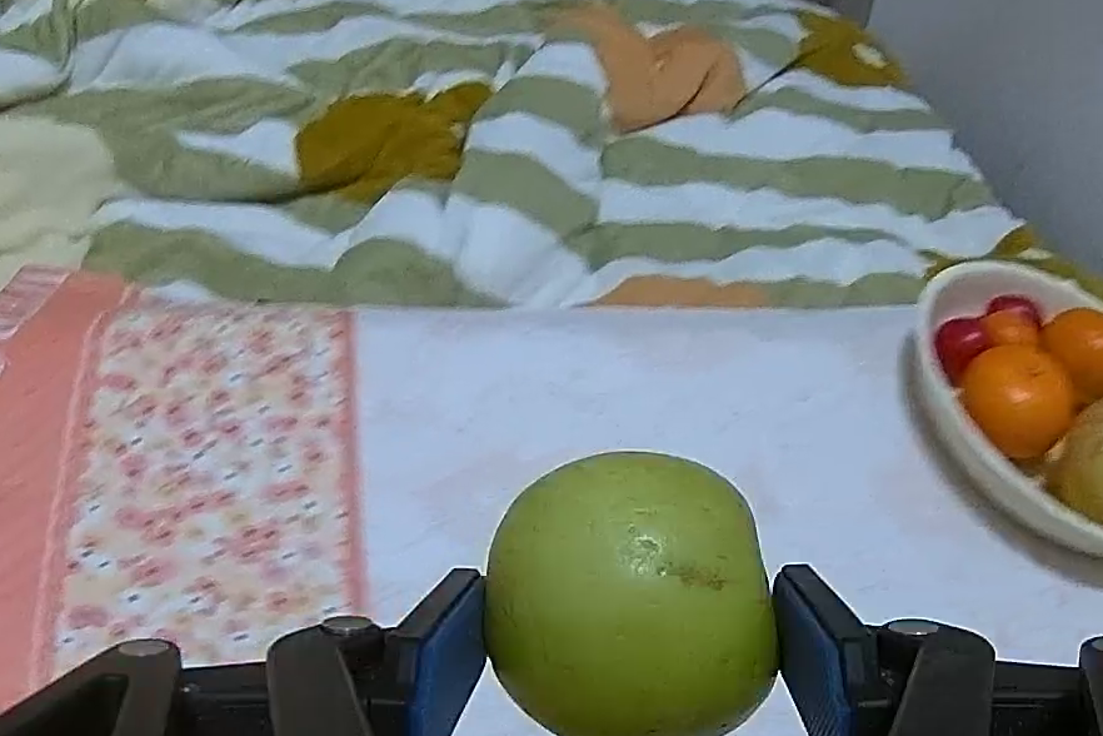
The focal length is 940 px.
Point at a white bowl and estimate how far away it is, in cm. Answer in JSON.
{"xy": [959, 293], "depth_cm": 49.4}
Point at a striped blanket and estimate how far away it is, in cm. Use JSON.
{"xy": [209, 84], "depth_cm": 76.6}
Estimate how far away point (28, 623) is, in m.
0.26
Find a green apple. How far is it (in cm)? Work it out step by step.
Pixel: (625, 587)
Opposite edges: (484, 625), (767, 583)
Size in pixels = √((767 - 484)² + (625 - 583)²) = 286 px
True size ≈ 4.4 cm
Distance = focal length · true size / size in pixels = 940 · 4.4 / 286 = 14.5 cm
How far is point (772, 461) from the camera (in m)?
0.40
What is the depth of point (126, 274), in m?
0.61
